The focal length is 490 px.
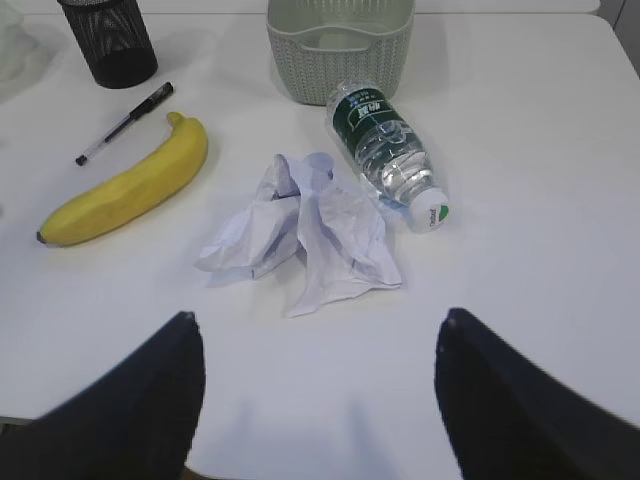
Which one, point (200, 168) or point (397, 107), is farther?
point (397, 107)

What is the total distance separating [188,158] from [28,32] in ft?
1.398

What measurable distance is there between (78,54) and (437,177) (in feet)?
1.646

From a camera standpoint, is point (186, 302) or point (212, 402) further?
point (186, 302)

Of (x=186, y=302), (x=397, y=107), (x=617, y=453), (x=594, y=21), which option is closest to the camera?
(x=617, y=453)

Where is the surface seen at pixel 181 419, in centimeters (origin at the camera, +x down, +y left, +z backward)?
(4.1, 2.9, -10.1)

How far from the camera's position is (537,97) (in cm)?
54.0

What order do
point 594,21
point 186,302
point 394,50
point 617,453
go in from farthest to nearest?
1. point 594,21
2. point 394,50
3. point 186,302
4. point 617,453

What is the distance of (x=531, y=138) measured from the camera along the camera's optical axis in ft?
1.636

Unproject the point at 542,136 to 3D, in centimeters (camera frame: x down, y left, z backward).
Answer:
(-8.6, -22.3, -50.0)

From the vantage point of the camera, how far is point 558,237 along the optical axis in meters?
0.418

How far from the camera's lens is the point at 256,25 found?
2.220ft

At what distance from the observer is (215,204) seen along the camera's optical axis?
46.5 centimetres

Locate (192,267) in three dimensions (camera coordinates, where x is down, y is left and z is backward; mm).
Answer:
(39, 111, -419)

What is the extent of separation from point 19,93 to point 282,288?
17.57 inches

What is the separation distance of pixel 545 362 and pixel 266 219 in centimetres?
22.7

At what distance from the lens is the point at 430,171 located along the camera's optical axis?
42.4cm

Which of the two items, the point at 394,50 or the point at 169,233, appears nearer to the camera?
the point at 169,233

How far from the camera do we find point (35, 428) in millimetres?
72

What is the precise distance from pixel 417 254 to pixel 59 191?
353mm

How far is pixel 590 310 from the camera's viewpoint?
0.373 meters

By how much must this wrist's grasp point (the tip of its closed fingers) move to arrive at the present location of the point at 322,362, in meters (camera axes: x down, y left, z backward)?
(0.077, -0.002, -0.237)

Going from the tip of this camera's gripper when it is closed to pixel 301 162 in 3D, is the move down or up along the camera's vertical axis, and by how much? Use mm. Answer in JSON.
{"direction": "up", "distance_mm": 71}

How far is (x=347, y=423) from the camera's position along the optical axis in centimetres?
33.0

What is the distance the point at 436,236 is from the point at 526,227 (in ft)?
0.255

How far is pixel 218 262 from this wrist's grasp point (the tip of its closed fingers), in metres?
0.246

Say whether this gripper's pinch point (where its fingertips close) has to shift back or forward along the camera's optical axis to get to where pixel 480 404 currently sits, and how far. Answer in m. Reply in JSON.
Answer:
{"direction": "back", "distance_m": 0.029}
